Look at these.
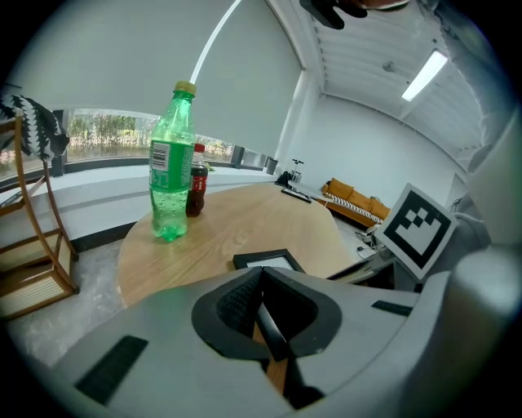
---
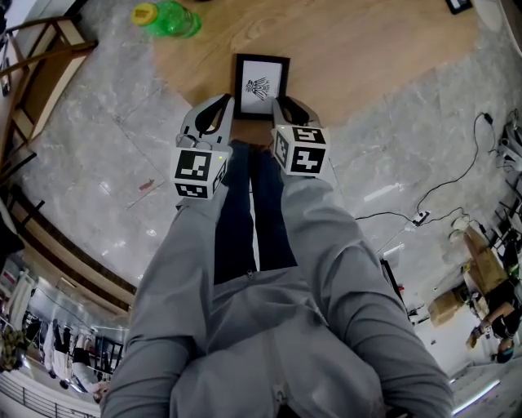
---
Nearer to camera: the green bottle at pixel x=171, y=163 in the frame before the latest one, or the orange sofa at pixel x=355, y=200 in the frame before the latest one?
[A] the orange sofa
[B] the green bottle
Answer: [B] the green bottle
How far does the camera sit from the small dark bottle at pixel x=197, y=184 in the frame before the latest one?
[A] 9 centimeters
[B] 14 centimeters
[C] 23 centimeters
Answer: [C] 23 centimeters
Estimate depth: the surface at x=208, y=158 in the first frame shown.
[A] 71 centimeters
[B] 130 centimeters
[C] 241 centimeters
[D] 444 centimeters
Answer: [B] 130 centimeters
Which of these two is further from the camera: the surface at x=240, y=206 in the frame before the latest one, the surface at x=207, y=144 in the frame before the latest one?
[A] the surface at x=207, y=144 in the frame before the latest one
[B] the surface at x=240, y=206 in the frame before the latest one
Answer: [A] the surface at x=207, y=144 in the frame before the latest one
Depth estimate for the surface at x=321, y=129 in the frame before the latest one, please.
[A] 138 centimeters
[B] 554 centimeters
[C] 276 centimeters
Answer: [C] 276 centimeters
